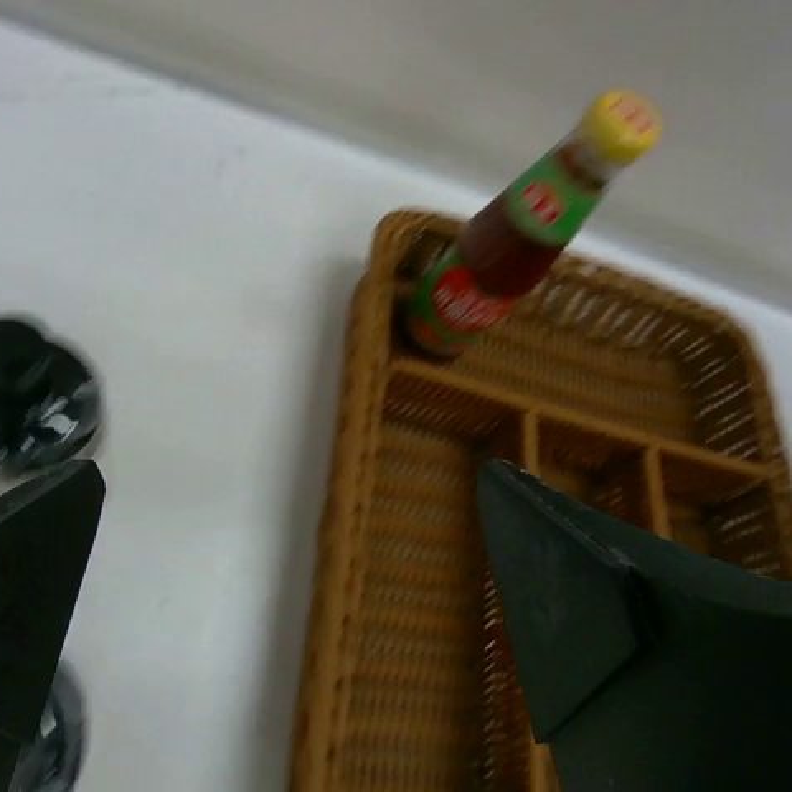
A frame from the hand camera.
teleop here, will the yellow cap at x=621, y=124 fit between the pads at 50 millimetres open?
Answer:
yes
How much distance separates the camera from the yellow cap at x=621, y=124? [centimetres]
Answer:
27.3 centimetres
